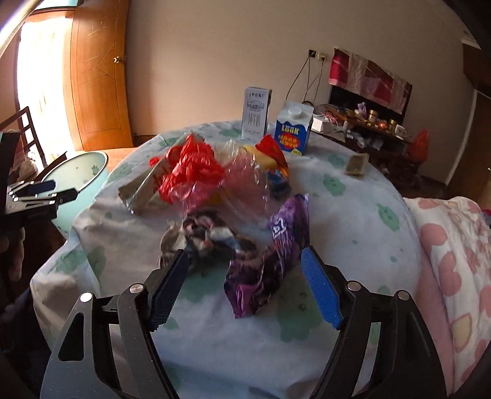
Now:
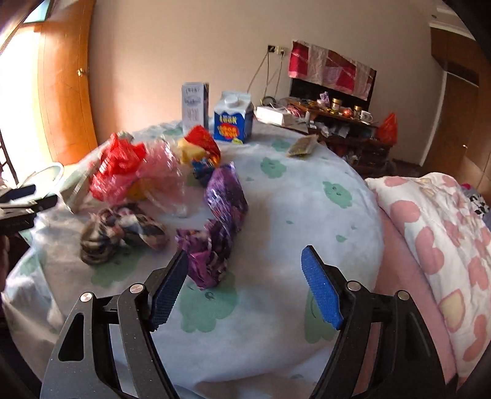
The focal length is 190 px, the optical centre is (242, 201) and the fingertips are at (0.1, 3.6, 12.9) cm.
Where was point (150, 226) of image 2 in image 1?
[244, 241]
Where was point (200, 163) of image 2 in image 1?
[275, 176]
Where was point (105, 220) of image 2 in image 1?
[192, 231]
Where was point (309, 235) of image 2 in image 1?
[370, 256]
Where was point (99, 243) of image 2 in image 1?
[189, 255]
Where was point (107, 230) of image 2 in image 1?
[194, 241]
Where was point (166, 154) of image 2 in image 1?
[252, 166]
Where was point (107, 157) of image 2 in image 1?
[184, 159]
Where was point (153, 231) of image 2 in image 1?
[248, 246]
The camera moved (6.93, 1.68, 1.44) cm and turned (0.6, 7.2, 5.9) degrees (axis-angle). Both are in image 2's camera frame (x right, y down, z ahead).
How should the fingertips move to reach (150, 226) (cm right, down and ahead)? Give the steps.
Same point in image 1: (244, 241)
Lens distortion: too large to triangulate
Depth: about 16.1 cm
Right of the camera: about -8.6 cm
Down from the camera: about 2.3 cm
Offset = (right, down, depth) - fingertips = (-8.6, 2.3, 16.1) - (0.1, 3.6, 12.9) = (-8.7, -1.3, 3.2) cm
If I closed now, would that point be between the fingertips? no
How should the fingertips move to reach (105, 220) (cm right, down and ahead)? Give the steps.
Same point in image 1: (192, 231)
Lens distortion: too large to triangulate
Depth: about 14.9 cm
Right of the camera: about -13.4 cm
Down from the camera: about 1.9 cm
Offset = (right, down, depth) - fingertips = (-13.4, 1.9, 14.9) - (0.1, 3.6, 12.9) = (-13.5, -1.7, 2.0) cm
If I closed now, would that point be between the fingertips? no
